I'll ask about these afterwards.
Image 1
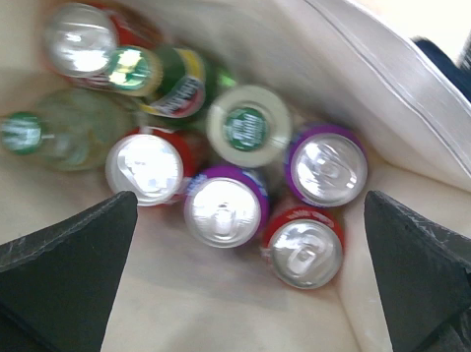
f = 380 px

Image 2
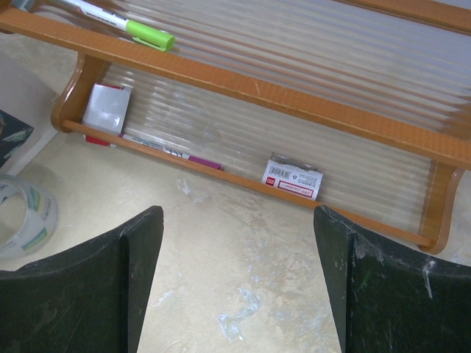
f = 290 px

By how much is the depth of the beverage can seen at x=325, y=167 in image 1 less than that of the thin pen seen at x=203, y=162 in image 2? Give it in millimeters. 85 mm.
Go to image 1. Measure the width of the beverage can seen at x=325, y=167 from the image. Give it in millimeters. 61 mm.
